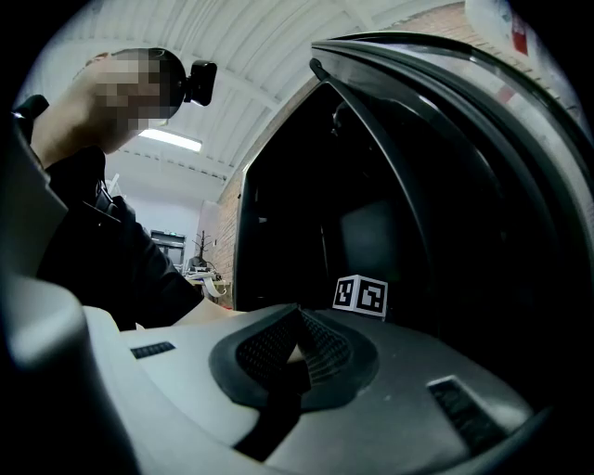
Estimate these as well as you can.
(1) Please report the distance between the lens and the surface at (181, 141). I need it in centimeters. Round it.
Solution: From the lens, the surface at (181, 141) is about 130 centimeters away.
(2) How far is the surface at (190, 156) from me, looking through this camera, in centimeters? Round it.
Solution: Seen from the camera, the surface at (190, 156) lies at a depth of 192 centimeters.
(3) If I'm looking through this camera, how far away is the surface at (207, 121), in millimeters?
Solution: Along the camera's viewing axis, the surface at (207, 121) is 1457 millimeters out.
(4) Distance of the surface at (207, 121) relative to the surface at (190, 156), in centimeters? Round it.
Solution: The distance separating the surface at (190, 156) and the surface at (207, 121) is roughly 80 centimeters.
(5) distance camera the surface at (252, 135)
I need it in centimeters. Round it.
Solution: The camera is separated from the surface at (252, 135) by 185 centimeters.
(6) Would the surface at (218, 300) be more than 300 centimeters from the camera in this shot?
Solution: Nope
